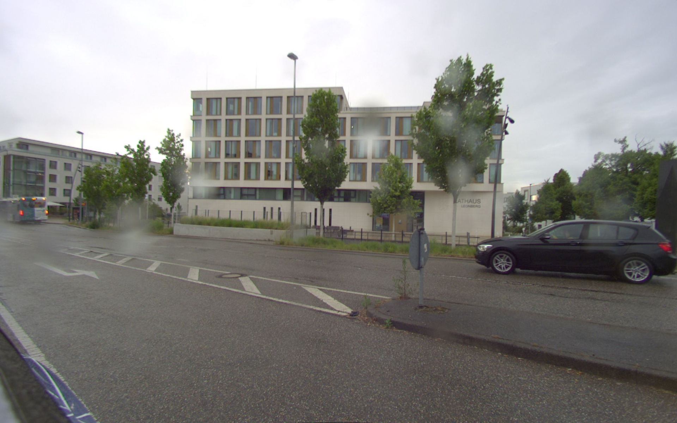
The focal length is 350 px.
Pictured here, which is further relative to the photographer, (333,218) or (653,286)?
(333,218)

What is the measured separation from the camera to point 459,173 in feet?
47.7

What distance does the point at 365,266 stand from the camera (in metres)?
10.7

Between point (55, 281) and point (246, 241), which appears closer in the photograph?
point (55, 281)

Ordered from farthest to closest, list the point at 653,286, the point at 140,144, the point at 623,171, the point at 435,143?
1. the point at 623,171
2. the point at 140,144
3. the point at 435,143
4. the point at 653,286

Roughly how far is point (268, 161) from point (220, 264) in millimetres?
43676

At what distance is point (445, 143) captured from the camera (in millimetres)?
14199

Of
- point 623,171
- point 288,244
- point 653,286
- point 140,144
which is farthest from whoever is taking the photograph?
point 623,171

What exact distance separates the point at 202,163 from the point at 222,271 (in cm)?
4939

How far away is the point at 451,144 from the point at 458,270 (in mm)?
6353

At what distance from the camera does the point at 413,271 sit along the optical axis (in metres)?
9.65

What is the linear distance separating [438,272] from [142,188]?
27.7 m

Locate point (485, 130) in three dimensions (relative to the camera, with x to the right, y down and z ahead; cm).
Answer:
(637, -324, 1473)

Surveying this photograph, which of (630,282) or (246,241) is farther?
(246,241)

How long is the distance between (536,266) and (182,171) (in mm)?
23709

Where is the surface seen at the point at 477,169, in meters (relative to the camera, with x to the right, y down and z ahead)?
(5.77, -1.61, 14.09)

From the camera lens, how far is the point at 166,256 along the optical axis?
43.8ft

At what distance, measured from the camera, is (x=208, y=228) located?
22190 millimetres

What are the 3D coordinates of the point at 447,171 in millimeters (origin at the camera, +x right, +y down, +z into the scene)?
(4708, -1549, 14434)

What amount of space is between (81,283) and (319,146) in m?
12.0

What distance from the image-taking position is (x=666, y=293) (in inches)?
268

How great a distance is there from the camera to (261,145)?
5355 centimetres

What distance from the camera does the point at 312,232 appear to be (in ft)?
70.7
